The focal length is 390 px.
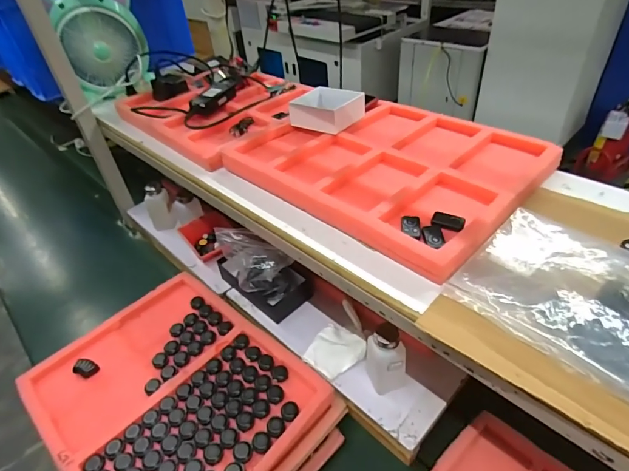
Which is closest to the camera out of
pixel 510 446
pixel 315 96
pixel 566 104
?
pixel 510 446

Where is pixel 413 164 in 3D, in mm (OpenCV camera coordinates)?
(159, -113, 623)

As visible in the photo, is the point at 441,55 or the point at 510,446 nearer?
the point at 510,446

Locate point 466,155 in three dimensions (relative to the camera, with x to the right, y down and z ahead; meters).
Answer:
(0.250, -0.132, 0.638)

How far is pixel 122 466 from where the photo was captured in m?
0.588

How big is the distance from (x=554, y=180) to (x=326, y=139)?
1.246 ft

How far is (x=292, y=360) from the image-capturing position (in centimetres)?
71.1

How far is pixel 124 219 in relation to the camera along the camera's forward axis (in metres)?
1.141

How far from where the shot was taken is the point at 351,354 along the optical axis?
72.1 cm

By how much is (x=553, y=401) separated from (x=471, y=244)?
19.0cm

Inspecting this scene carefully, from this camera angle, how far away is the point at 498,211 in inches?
20.12

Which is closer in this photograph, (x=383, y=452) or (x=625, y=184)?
(x=383, y=452)

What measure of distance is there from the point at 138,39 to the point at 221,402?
0.926 metres

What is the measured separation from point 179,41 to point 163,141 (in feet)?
2.089

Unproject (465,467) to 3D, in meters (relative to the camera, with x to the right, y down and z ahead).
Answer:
(0.237, 0.364, 0.611)

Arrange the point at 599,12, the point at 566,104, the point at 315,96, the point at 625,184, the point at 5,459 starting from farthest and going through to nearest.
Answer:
the point at 625,184, the point at 566,104, the point at 599,12, the point at 5,459, the point at 315,96

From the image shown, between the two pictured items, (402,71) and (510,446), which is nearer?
(510,446)

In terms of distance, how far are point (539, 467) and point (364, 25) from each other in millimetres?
2599

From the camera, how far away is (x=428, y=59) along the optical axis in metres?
2.433

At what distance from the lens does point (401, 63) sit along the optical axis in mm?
2601

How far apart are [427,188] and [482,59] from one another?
2.143 metres

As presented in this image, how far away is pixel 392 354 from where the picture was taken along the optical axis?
0.615 m

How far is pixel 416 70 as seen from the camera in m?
2.523
